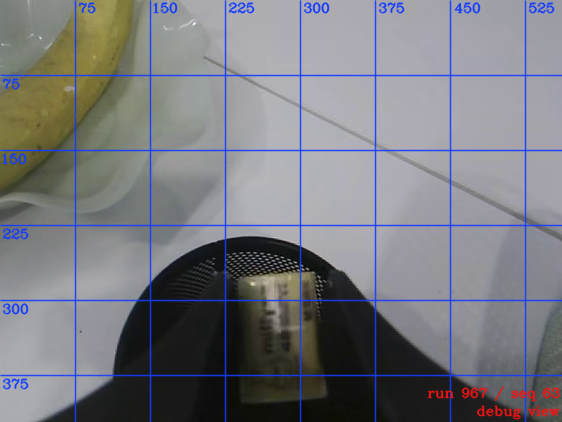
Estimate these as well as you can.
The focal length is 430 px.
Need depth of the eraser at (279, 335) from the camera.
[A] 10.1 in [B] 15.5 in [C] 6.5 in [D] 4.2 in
D
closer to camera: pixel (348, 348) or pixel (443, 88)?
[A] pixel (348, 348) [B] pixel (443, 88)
A
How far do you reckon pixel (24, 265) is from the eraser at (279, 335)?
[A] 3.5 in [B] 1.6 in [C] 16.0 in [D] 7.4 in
D
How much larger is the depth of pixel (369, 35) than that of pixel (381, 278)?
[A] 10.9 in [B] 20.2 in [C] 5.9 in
C
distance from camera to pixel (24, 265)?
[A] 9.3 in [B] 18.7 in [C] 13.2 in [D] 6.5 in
A
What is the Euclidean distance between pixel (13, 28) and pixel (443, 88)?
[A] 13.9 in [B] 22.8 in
A
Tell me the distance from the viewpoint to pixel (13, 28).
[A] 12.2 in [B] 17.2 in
A
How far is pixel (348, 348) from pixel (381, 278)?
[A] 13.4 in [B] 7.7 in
B
